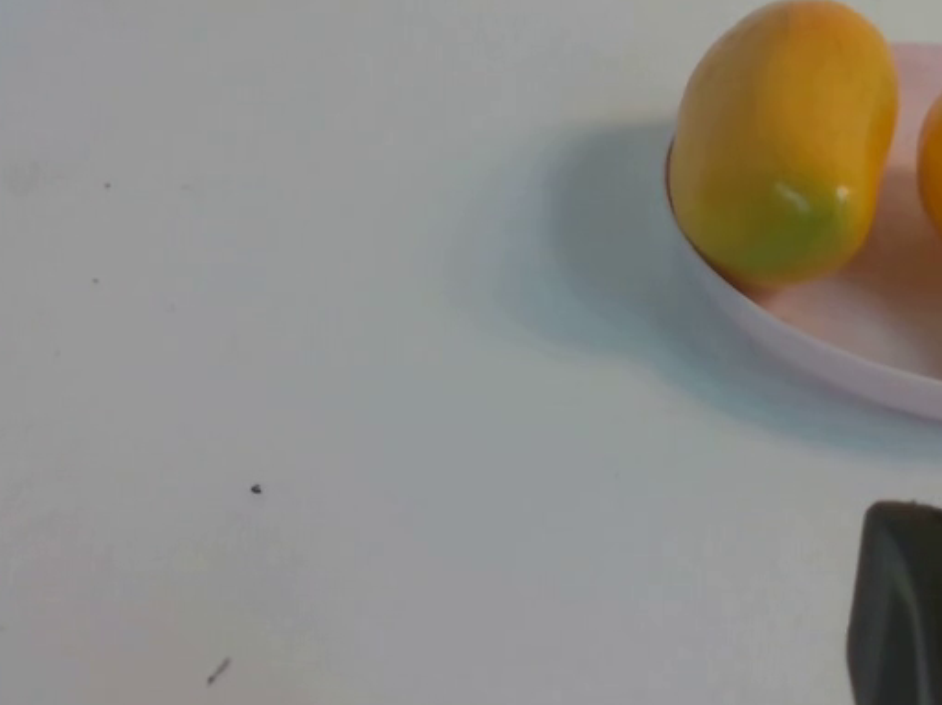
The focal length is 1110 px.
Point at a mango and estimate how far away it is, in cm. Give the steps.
Location: (790, 101)
Edges: (679, 117), (884, 166)
Span in pixels = √((884 − 679)² + (166 − 117)²) = 211 px
Actual span ≈ 5.8 cm
Depth = focal length × actual span ÷ span in pixels = 1110 × 5.8 ÷ 211 = 30.5 cm
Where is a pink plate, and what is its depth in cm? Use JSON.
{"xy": [904, 331], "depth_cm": 31.8}
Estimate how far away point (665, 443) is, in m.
0.291
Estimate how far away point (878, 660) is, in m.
0.105
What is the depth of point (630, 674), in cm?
24.1
